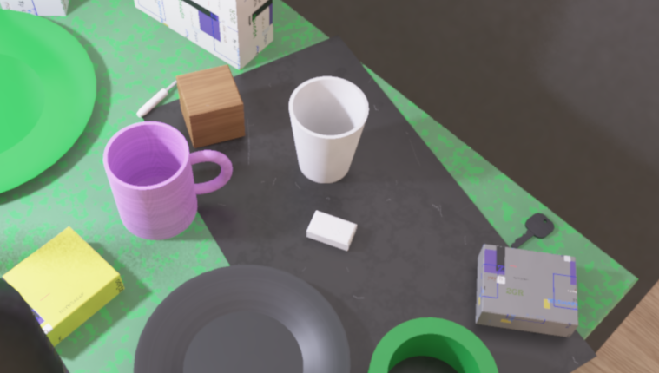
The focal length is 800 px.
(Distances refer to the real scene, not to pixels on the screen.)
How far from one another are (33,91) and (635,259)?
938 millimetres

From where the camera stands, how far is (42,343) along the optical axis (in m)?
0.465

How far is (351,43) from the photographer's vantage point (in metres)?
1.519

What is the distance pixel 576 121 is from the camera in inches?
47.02

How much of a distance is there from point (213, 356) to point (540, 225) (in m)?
0.336

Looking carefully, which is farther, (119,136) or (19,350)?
(119,136)

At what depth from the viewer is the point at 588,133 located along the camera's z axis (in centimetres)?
119.0

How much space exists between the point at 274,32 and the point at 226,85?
14.5cm

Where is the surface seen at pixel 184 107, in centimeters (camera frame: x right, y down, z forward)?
(-14.3, -7.8, 78.9)

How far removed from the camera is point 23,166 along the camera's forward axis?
771 millimetres

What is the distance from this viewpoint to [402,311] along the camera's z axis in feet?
2.361

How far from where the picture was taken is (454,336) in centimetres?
65.7

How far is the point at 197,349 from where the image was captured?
0.686m

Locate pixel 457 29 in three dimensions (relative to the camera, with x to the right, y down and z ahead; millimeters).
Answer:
(203, -249, 1273)

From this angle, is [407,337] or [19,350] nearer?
[19,350]

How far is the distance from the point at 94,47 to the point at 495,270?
19.47 inches
